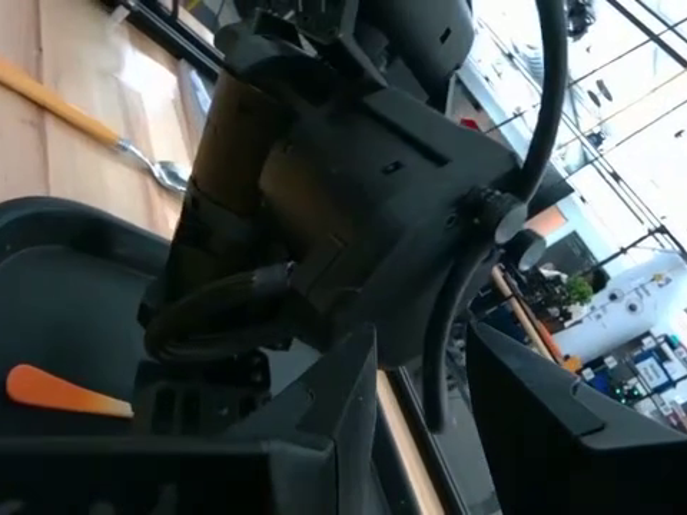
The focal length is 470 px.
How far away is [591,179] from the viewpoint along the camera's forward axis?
3668mm

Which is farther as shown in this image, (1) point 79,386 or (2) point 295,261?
(1) point 79,386

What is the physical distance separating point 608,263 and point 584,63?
1.787 m

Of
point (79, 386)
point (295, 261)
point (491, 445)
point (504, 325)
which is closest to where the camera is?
point (491, 445)

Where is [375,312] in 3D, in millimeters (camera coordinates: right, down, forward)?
(9, 15, 128)

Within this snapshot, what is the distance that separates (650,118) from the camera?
3.453m

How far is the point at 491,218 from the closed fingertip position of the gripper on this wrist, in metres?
0.036

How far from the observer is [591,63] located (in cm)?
378.4

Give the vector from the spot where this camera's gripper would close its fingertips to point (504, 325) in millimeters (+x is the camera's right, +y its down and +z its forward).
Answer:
(1056, 433, 2887)

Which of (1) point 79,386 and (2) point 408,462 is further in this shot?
(2) point 408,462

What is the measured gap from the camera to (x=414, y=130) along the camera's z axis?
0.118 metres

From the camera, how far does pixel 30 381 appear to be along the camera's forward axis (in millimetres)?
226

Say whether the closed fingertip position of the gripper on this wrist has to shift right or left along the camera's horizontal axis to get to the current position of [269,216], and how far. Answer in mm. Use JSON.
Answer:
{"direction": "left", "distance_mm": 45}

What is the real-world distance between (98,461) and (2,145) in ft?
1.107

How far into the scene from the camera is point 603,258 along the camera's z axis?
11.337 ft

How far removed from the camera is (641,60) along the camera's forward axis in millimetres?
3513

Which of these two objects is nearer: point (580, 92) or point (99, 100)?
point (99, 100)

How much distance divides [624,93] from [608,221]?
1.064 m

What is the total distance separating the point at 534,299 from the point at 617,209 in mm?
1207

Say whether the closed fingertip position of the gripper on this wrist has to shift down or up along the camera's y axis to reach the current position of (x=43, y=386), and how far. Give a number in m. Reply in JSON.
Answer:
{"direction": "down", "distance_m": 0.042}

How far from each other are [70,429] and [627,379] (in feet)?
12.592

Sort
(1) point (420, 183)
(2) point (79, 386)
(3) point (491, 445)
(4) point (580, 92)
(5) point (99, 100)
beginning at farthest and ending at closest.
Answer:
1. (4) point (580, 92)
2. (5) point (99, 100)
3. (2) point (79, 386)
4. (1) point (420, 183)
5. (3) point (491, 445)

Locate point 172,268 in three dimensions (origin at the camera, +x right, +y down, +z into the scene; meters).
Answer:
(-0.070, 0.004, 0.196)

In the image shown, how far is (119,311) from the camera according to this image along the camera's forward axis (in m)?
0.294

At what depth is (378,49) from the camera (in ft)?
0.472

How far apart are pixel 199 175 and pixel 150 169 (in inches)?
10.28

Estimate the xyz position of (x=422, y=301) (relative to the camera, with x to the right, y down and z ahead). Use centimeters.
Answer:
(2.3, 1.3, 13.2)
